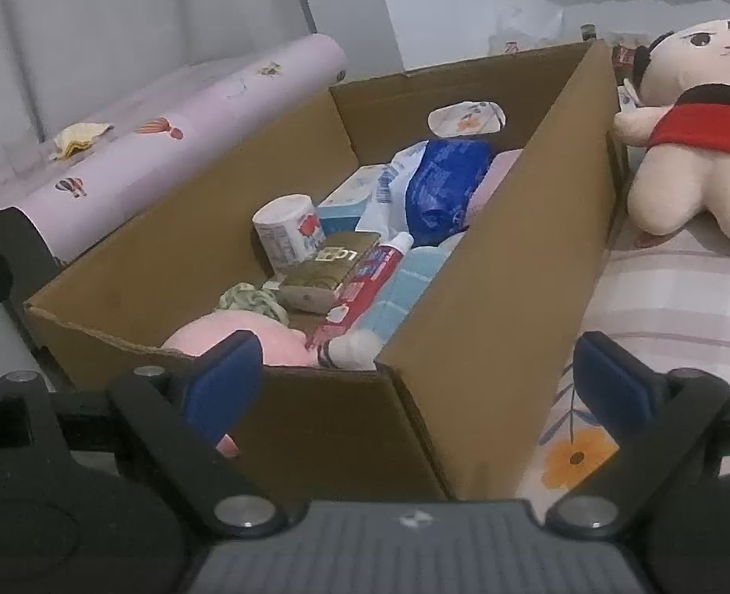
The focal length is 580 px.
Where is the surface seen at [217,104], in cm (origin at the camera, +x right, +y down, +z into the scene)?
(-29.6, -36.9, 105.3)

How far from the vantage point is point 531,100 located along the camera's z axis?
43.7 centimetres

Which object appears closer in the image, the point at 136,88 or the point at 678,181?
the point at 678,181

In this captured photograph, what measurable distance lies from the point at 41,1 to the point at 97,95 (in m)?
0.292

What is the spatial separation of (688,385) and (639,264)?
0.257 meters

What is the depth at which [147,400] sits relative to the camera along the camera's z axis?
8.6 centimetres

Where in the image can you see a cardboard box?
[471,343]

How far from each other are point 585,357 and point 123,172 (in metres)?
0.914

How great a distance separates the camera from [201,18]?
4.659 feet

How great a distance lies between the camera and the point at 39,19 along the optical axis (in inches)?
43.71

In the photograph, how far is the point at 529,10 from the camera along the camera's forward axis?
1642 millimetres

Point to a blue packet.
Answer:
[448,187]

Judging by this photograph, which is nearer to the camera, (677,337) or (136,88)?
(677,337)

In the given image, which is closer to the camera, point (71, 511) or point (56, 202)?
point (71, 511)

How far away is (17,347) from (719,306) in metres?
1.172

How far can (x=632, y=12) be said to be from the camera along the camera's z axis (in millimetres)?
1507

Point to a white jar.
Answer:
(289, 228)

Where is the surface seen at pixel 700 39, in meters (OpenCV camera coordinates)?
(0.242, -0.181, 0.331)

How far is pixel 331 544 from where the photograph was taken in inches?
2.18

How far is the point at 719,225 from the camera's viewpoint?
0.977ft
